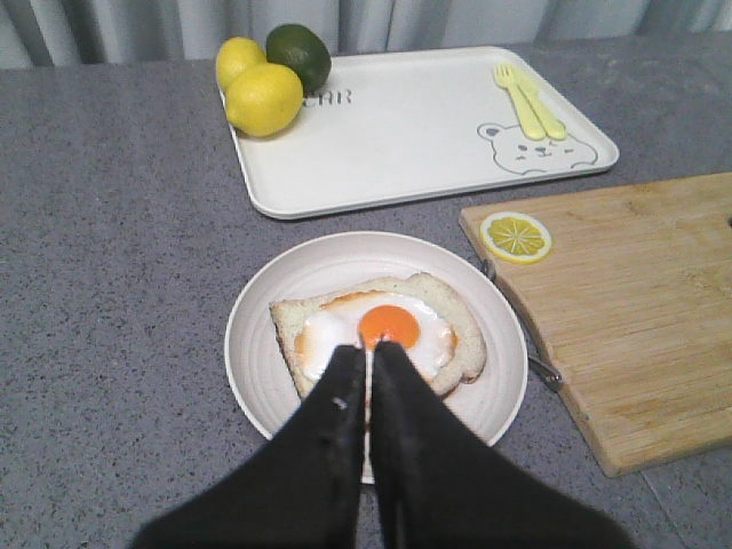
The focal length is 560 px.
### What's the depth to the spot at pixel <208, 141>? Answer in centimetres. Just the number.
54.9

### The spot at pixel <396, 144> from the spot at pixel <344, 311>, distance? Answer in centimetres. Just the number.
24.3

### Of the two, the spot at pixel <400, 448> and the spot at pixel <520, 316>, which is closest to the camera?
spot at pixel <400, 448>

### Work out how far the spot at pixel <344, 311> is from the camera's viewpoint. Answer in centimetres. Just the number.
38.2

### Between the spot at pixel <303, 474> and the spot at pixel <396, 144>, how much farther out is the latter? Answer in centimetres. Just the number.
49.8

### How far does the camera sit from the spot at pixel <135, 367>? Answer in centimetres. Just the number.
36.9

